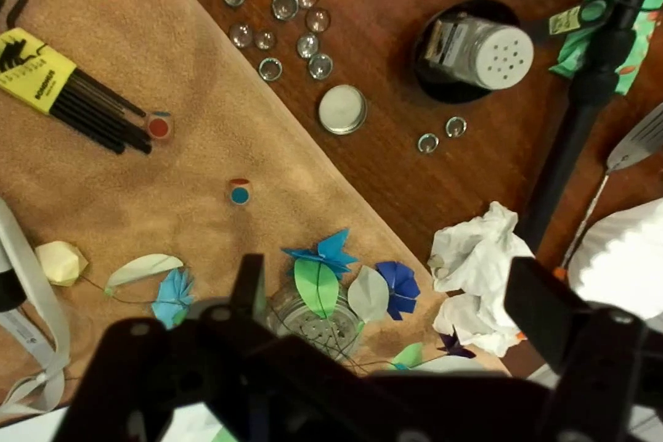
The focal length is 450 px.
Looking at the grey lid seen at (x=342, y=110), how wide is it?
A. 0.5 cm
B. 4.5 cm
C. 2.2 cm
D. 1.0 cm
B
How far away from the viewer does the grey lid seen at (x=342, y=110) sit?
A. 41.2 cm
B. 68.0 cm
A
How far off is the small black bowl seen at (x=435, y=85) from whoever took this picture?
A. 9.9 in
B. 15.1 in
B
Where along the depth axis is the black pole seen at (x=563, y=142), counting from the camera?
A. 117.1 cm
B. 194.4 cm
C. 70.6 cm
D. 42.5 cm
D
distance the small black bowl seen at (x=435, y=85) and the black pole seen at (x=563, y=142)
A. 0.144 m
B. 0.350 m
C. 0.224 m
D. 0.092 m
A
